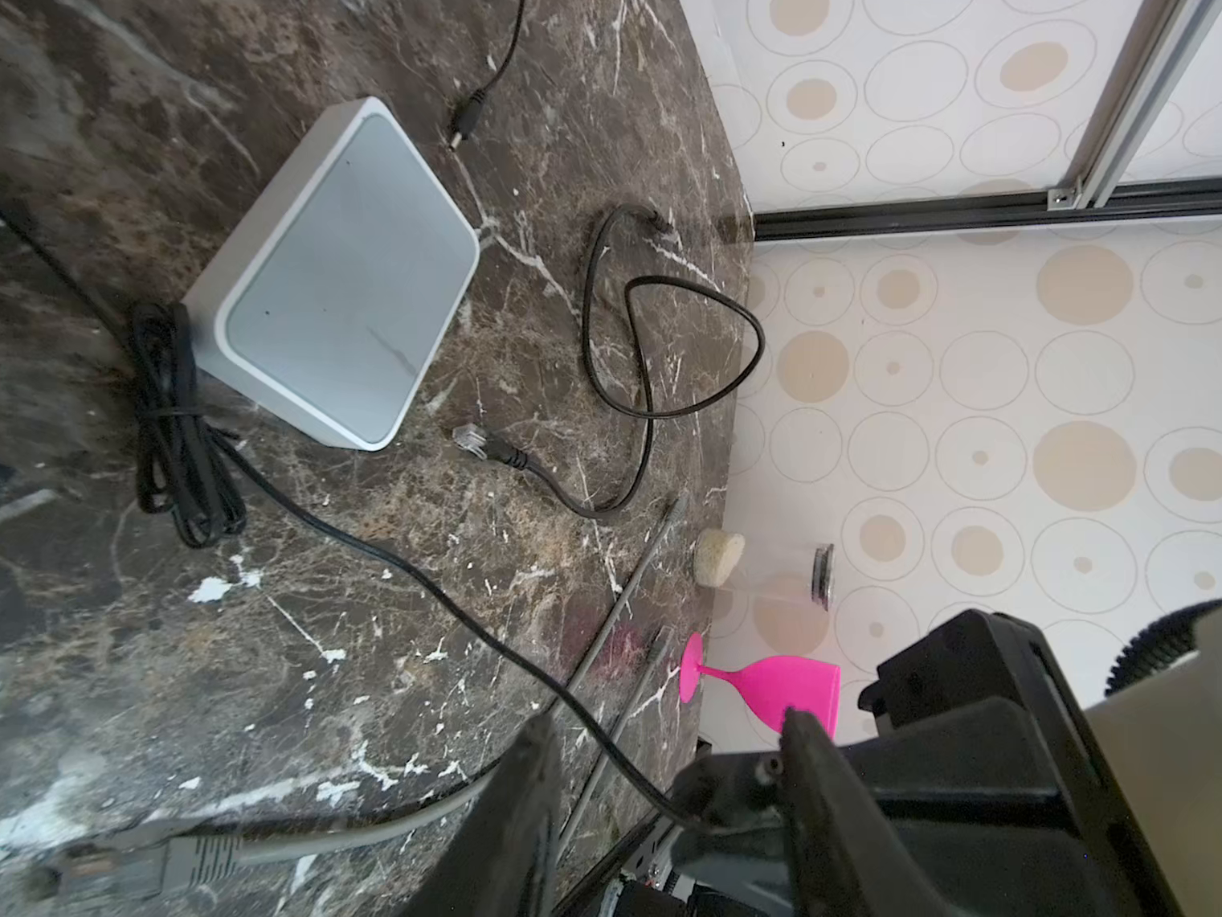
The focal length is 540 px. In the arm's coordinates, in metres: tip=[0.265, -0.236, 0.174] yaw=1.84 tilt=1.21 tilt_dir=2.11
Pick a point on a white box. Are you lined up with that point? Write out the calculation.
White box: pixel (323, 302)
Going straight down, the gripper lands at: (113, 583)
Error right in the picture: about 0.056 m
Error up in the picture: about 0.072 m
Picture right, in the arm's axes = (cos(yaw), sin(yaw)) = (cos(1.84), sin(1.84)) = (-0.266, 0.964)
Picture up, in the arm's axes = (-sin(yaw), cos(yaw)) = (-0.964, -0.266)
Move = error right * picture right + error up * picture up = 0.056 * (-0.266, 0.964) + 0.072 * (-0.964, -0.266) = (-0.084, 0.035) m
Target = tip + move = (0.265, -0.236) + (-0.084, 0.035) = (0.181, -0.201) m
Distance to move = sqrt((-0.084)^2 + 0.035^2) = 0.091 m
Lined up (within 0.02 m)? 0.091 >= 0.02, so no
